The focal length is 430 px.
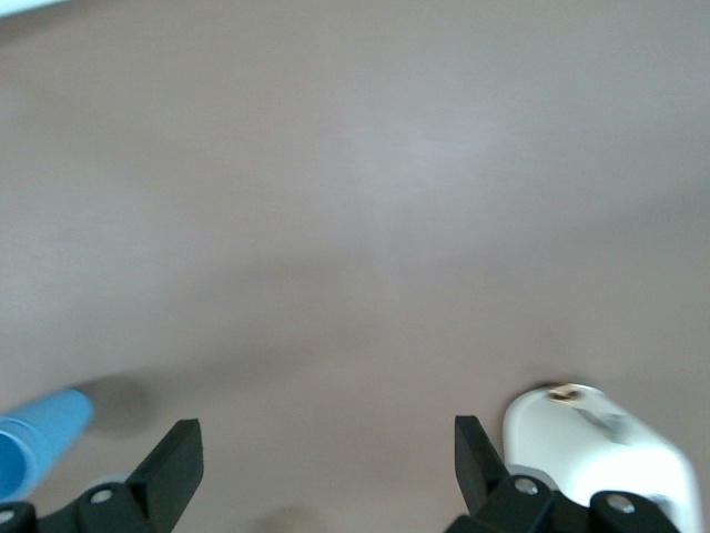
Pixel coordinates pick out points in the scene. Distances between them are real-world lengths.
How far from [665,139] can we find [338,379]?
1.685 feet

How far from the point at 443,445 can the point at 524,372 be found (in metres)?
0.148

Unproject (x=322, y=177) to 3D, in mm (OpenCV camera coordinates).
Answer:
(-43, -111, 524)

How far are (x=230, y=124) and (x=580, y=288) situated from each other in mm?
488

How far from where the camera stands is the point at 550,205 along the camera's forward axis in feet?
1.775

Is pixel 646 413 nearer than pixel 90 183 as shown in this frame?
No

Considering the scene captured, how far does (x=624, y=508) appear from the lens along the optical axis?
92 mm

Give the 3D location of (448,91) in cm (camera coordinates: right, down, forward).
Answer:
(11.0, -21.3, 51.6)

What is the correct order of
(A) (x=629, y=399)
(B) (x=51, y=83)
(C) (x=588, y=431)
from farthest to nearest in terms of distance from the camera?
1. (A) (x=629, y=399)
2. (B) (x=51, y=83)
3. (C) (x=588, y=431)

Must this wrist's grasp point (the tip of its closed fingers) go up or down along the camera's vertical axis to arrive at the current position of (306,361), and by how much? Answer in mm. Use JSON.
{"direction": "down", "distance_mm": 61}

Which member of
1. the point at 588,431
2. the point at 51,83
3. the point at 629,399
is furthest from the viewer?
the point at 629,399

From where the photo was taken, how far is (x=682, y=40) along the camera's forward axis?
517 mm

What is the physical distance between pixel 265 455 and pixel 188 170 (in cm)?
38.3

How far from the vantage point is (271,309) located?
54.5 cm

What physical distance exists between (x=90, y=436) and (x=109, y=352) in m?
0.121

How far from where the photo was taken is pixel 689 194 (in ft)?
1.789

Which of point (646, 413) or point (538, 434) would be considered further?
point (646, 413)

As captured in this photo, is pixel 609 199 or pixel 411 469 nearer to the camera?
pixel 609 199

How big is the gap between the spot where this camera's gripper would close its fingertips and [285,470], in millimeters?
474

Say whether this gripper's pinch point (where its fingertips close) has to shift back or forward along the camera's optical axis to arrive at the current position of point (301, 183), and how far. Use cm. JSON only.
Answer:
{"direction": "forward", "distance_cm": 36.1}

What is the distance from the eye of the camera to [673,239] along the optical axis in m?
0.553

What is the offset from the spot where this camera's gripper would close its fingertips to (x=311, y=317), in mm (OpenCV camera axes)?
(-49, 2, 385)

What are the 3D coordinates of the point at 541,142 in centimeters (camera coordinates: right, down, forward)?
(22.8, -15.6, 52.9)

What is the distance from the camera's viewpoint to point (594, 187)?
1.770ft

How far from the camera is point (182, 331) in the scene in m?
0.544

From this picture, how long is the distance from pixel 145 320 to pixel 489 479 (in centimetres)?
52.4

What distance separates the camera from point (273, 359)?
0.555m
